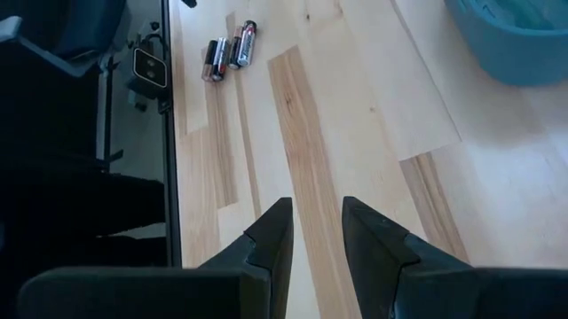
Prompt: How far is point (x=490, y=86) located from point (x=328, y=291) (cm)?
Response: 18.6cm

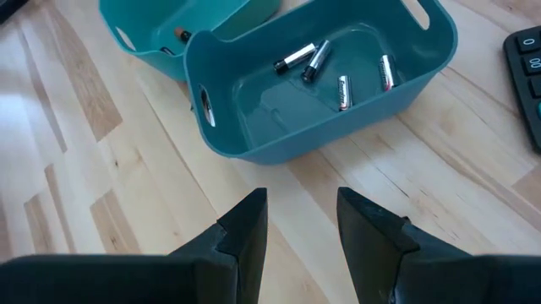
Prompt: How far is point (x=223, y=257) located from point (x=454, y=28) (cm)?
Response: 21.1cm

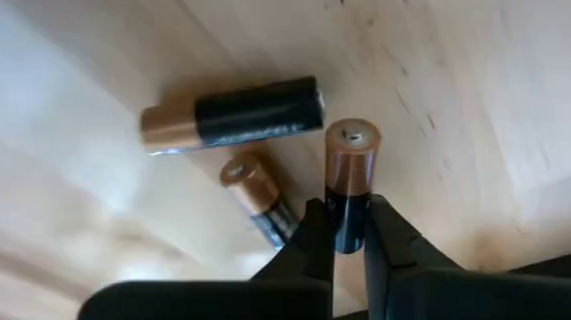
Prompt: How far is point (x=565, y=185) located from point (x=486, y=109) (cm)?
Response: 5.2cm

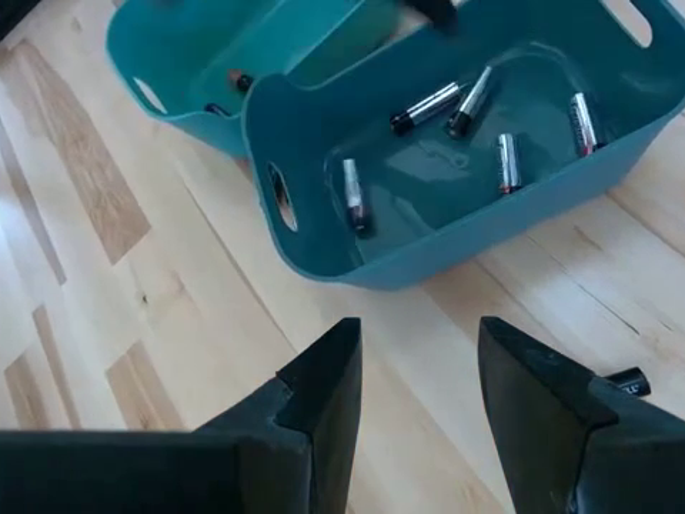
Prompt: How far is point (x=334, y=37) located from point (x=259, y=59) (cm)?
Response: 11.1cm

